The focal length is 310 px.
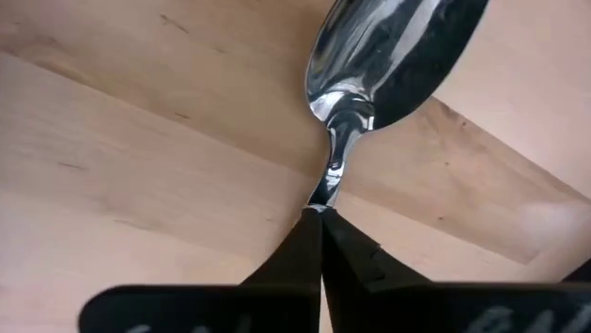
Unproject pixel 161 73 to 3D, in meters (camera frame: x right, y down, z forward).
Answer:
(-0.036, -0.025, 0.080)

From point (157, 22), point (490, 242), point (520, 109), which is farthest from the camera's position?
point (490, 242)

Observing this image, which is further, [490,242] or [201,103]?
[490,242]

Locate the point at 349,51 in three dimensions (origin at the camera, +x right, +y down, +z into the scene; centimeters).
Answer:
(1.5, -3.1, 8.3)

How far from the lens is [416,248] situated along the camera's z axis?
0.14m

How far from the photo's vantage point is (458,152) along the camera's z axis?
110 millimetres

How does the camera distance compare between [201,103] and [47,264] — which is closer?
[201,103]

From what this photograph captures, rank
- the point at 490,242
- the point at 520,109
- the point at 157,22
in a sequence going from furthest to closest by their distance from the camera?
the point at 490,242
the point at 520,109
the point at 157,22

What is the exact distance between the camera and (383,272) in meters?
0.06

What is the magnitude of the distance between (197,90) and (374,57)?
0.164ft

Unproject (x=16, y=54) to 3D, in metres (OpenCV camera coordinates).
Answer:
(-0.068, -0.027, 0.072)

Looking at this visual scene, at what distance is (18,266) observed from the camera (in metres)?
0.10

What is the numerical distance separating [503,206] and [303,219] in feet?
0.30

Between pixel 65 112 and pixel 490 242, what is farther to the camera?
pixel 490 242

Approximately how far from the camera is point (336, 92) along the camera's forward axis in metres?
0.09

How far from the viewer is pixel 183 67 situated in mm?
80

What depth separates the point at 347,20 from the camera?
7.9 centimetres

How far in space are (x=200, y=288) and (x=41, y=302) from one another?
125 mm

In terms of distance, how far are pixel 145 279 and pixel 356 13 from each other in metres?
0.12

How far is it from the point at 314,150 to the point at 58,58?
0.239 feet

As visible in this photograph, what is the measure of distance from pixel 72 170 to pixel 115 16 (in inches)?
1.87

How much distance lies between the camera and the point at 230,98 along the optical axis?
86mm

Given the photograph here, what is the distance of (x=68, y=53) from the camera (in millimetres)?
74
